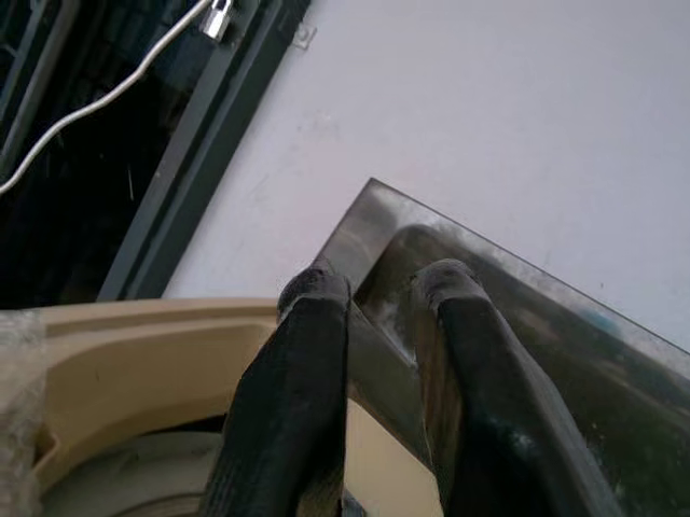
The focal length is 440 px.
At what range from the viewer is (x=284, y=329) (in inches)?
2.78

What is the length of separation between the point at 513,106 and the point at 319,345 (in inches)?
19.39

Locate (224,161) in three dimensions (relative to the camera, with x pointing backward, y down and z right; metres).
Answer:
(-0.688, -0.146, -0.190)

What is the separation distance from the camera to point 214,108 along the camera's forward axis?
2.156 feet

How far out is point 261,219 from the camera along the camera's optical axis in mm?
641

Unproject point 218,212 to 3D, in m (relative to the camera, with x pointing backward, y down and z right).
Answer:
(-0.686, -0.064, -0.199)

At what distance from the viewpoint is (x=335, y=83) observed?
60.6 cm

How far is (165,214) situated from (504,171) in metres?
0.515

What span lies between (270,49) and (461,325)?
659mm

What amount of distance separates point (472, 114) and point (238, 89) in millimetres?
344

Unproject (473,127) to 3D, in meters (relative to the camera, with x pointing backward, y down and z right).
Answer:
(-0.502, -0.145, 0.148)

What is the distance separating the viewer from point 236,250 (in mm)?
657

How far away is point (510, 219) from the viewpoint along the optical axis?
461 millimetres

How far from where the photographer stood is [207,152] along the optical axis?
0.665 meters

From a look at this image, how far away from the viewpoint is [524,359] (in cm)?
6.7

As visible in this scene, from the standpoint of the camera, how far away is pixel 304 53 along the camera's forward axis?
25.19 inches

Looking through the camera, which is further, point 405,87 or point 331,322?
point 405,87

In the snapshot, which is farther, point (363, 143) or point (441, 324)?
point (363, 143)

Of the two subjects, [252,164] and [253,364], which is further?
[252,164]

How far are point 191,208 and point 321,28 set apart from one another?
1.105 feet

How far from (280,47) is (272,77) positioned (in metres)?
0.043
